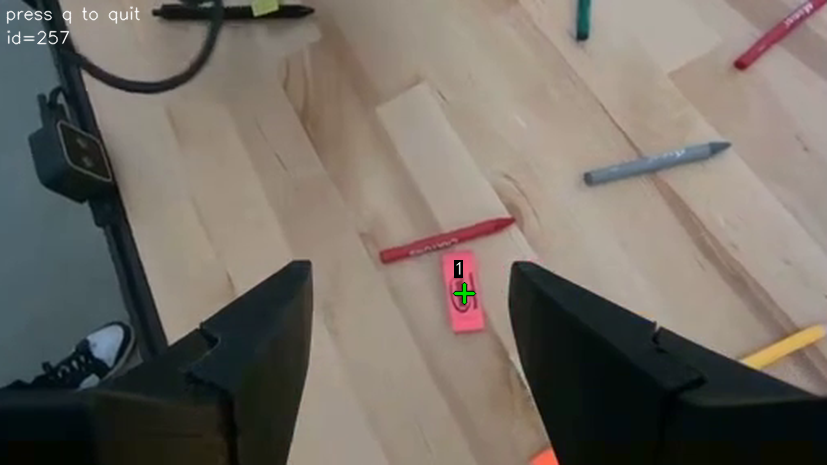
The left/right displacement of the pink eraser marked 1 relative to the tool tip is 0.049 meters right.
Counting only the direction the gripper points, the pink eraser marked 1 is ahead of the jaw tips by 0.184 meters.
